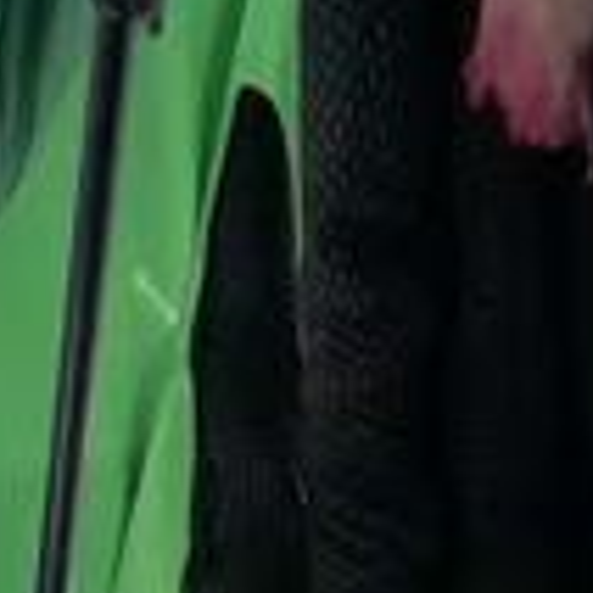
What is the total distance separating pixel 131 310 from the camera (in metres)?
1.238

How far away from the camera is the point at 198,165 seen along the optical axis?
4.118 feet

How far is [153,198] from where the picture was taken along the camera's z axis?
1.217 metres

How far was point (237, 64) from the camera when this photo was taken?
4.091ft

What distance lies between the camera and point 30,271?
1098 millimetres

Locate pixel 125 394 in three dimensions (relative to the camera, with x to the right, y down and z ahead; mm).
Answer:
(-315, 107, 1268)

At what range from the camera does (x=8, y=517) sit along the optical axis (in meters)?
1.133

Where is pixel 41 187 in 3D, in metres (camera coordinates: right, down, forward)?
(-0.390, -0.092, 1.094)

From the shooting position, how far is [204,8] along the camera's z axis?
119.6cm

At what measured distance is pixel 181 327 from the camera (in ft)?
4.294

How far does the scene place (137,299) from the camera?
1.241 meters
